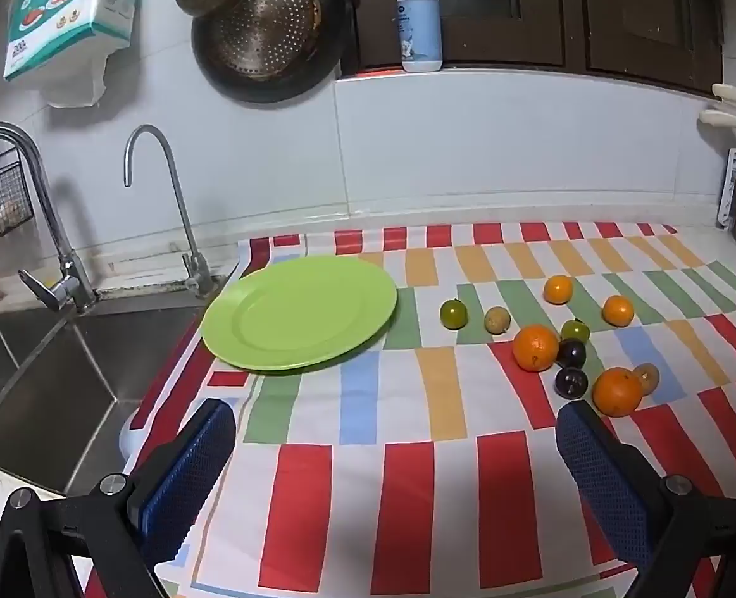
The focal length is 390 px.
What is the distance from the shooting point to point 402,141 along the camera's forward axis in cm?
52.2

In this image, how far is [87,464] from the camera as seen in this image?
1.643 ft

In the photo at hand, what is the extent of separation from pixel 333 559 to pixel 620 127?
666mm

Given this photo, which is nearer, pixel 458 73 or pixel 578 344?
pixel 578 344

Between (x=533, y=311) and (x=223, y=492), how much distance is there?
0.344 metres

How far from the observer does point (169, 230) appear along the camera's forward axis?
0.602 metres

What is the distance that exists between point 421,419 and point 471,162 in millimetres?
398

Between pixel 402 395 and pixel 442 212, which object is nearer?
pixel 402 395

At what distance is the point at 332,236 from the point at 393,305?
0.728ft

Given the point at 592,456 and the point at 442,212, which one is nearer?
the point at 592,456

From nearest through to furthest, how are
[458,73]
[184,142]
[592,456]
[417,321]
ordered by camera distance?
[592,456] → [417,321] → [458,73] → [184,142]

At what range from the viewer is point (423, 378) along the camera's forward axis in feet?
1.077

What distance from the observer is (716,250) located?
17.64 inches

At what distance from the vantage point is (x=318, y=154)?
534 millimetres

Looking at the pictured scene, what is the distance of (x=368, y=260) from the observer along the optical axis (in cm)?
54.1

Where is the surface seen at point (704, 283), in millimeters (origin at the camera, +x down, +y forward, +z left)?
(-18, 381, -455)

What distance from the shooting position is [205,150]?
1.739 ft

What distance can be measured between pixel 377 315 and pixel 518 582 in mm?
278

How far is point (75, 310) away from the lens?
556 millimetres

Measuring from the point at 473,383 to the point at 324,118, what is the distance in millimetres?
407

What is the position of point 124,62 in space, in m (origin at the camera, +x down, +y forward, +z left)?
(-0.369, 0.442, 0.396)

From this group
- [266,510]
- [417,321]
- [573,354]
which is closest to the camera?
[266,510]

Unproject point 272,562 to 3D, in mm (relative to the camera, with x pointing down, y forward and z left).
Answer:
(165, 199, 63)
